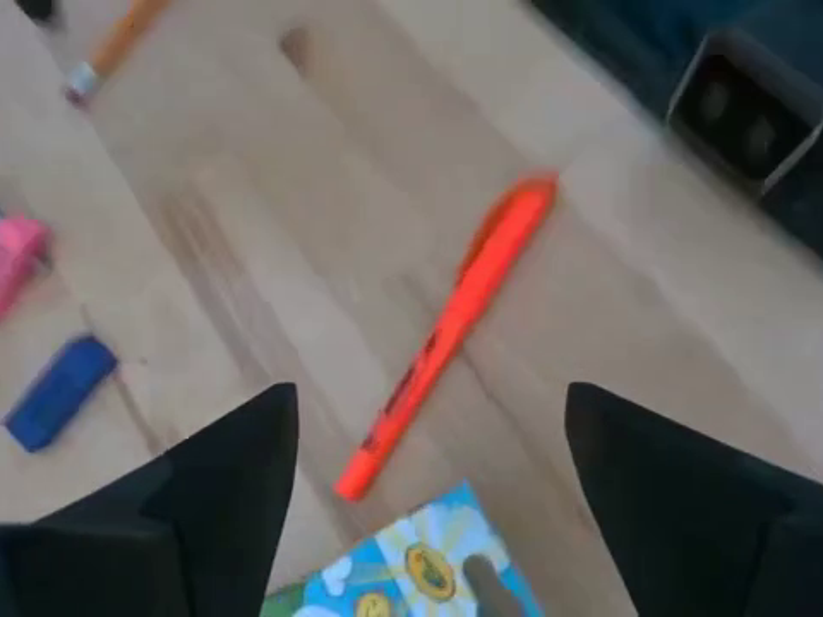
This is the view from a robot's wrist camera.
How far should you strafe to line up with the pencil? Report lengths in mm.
left: 142mm
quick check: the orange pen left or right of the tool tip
right
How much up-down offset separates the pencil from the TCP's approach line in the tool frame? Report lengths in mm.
up: 94mm
